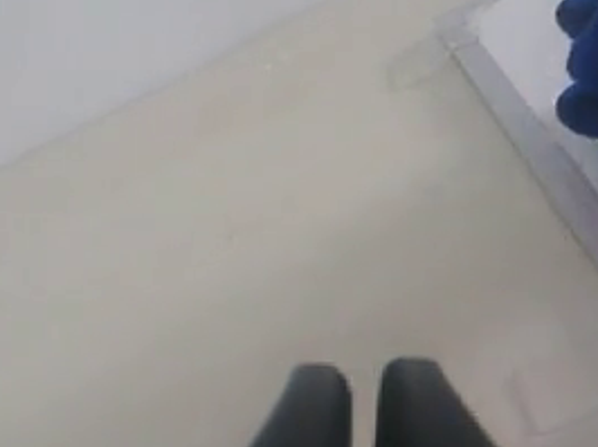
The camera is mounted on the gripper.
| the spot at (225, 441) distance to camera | 42.7 cm |
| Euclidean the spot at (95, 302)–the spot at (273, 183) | 10.4 cm |
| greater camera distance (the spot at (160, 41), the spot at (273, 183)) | the spot at (160, 41) |
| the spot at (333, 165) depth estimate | 53.6 cm |
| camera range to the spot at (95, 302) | 54.9 cm |
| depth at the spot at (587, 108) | 42.6 cm |
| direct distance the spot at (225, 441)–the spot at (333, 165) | 16.2 cm |
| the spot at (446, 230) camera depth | 45.3 cm |
